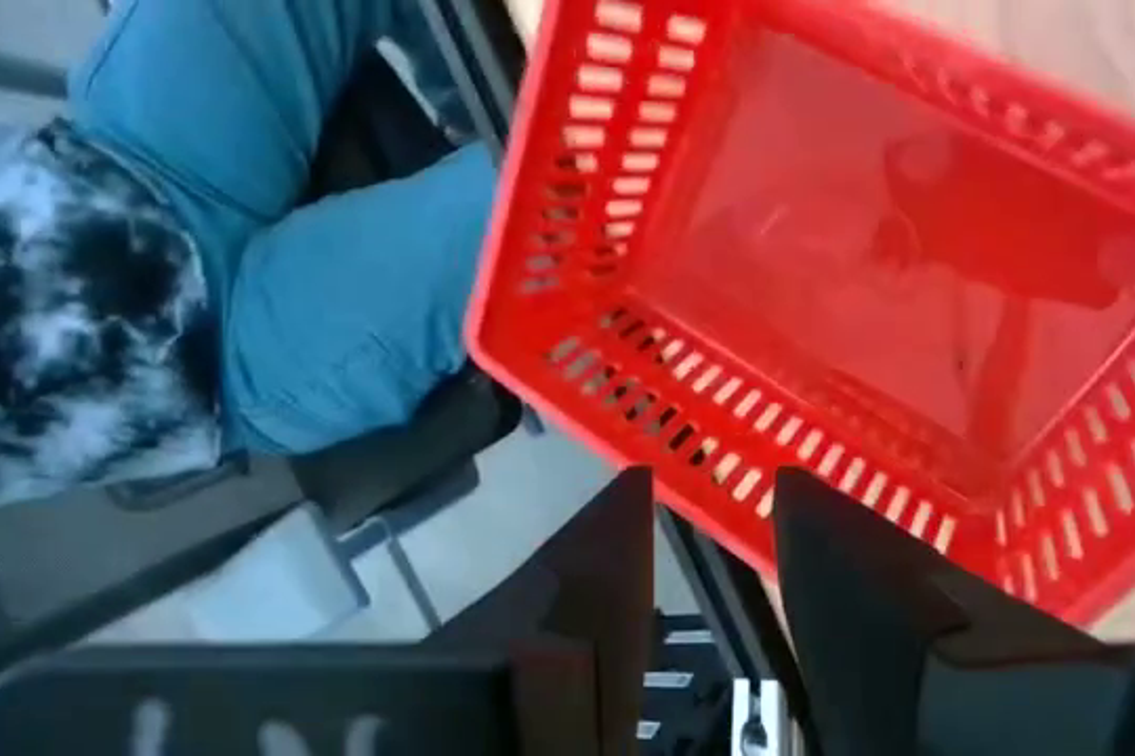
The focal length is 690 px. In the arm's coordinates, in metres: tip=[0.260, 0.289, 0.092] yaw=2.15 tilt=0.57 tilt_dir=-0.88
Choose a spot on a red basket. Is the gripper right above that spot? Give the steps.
Red basket: at (858, 265)
Where the gripper would land: (886, 333)
Offset right in the picture ~ -0.009 m
Offset up in the picture ~ 0.017 m
Picture right, in the arm's axes = (cos(yaw), sin(yaw)) = (cos(2.15), sin(2.15)) = (-0.547, 0.837)
Picture up, in the arm's axes = (-sin(yaw), cos(yaw)) = (-0.837, -0.547)
Move = offset right * picture right + offset up * picture up = -0.009 * (-0.547, 0.837) + 0.017 * (-0.837, -0.547) = (-0.009, -0.017) m
Goal = tip + move = (0.260, 0.289) + (-0.009, -0.017) = (0.251, 0.272) m
Length of the move = sqrt((-0.009)**2 + (-0.017)**2) = 0.019 m
Lined up (within 0.02 m)? 0.019 < 0.02, so yes
